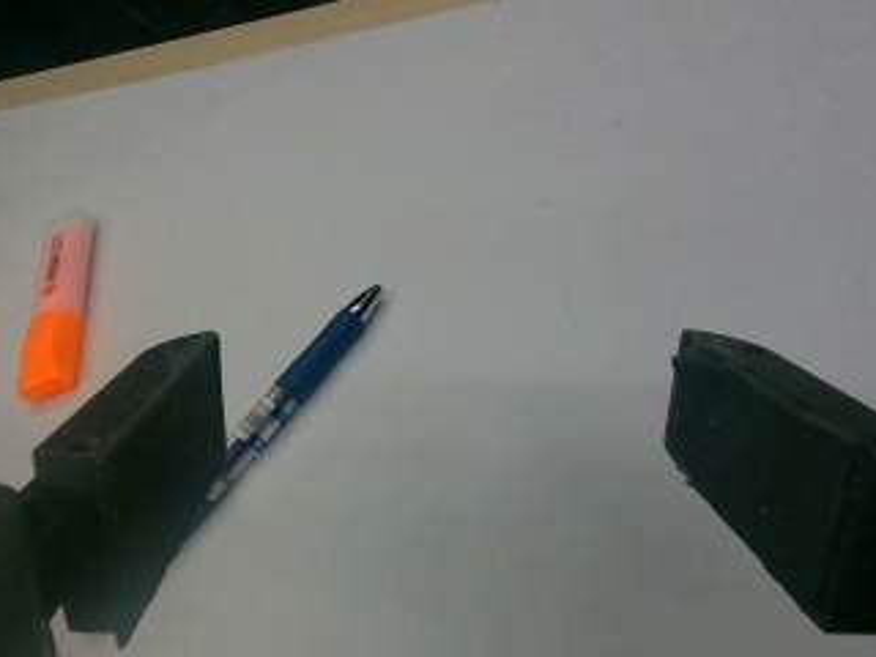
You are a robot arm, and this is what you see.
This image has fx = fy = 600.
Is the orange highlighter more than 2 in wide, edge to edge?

No

